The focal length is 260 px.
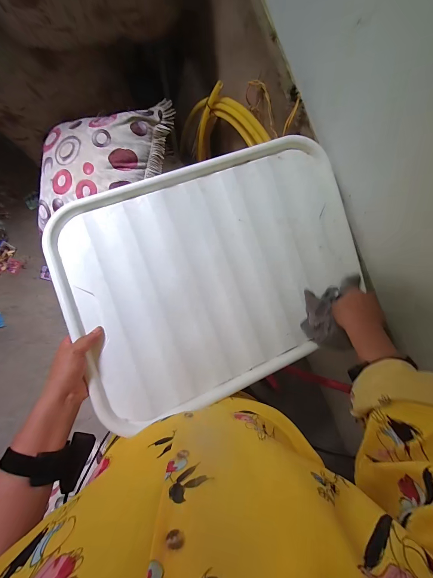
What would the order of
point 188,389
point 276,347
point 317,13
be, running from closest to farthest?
1. point 188,389
2. point 276,347
3. point 317,13

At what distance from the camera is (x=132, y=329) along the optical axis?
0.439m

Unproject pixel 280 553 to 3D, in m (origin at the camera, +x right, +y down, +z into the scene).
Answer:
(0.039, 0.161, 0.157)

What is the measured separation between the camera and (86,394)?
1.266 feet

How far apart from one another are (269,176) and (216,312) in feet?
0.910

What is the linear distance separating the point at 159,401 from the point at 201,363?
91 mm

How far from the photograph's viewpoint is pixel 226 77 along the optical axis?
0.687 m

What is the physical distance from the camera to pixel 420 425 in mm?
285

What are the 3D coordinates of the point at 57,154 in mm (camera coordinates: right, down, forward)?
(-465, -393, 752)

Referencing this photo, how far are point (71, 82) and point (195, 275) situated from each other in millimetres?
830

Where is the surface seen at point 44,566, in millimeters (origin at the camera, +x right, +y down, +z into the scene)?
(-117, 189, 175)

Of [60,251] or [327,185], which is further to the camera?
[327,185]

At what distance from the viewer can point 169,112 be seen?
2.499 feet

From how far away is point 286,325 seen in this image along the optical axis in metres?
0.498

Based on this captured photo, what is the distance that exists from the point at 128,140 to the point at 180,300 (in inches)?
21.95

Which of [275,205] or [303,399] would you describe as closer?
[275,205]

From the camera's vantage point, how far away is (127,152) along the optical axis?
73.4 centimetres

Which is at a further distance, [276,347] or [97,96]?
[97,96]

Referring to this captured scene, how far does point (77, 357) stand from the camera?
0.377m

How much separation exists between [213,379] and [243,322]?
115mm

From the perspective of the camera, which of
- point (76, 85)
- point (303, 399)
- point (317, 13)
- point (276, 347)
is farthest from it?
point (303, 399)

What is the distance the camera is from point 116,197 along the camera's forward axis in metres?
0.460

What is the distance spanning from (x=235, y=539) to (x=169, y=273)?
0.360 metres
